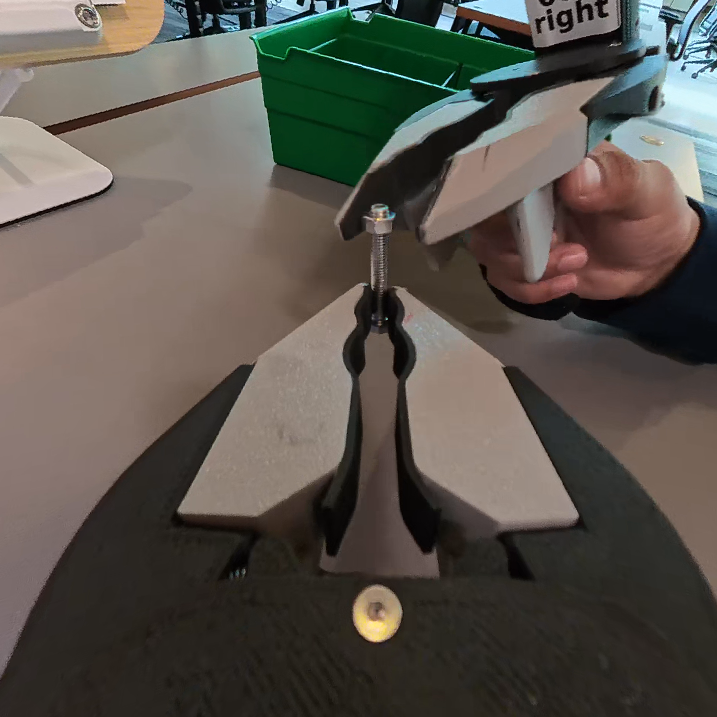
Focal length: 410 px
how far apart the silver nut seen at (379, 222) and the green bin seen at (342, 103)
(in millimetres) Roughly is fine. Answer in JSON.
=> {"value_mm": 255}
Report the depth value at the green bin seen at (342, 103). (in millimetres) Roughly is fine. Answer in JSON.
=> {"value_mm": 313}
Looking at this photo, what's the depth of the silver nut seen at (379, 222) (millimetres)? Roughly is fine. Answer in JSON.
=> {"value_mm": 119}
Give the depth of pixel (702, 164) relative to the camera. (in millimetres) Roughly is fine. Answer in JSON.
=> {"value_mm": 2687}
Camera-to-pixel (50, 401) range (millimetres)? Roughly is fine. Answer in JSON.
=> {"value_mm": 208}
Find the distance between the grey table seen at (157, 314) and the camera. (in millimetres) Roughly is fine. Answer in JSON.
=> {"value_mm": 250}
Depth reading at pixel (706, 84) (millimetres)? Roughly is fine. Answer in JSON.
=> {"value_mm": 4215}
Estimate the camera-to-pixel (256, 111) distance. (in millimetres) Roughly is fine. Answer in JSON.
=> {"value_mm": 463}
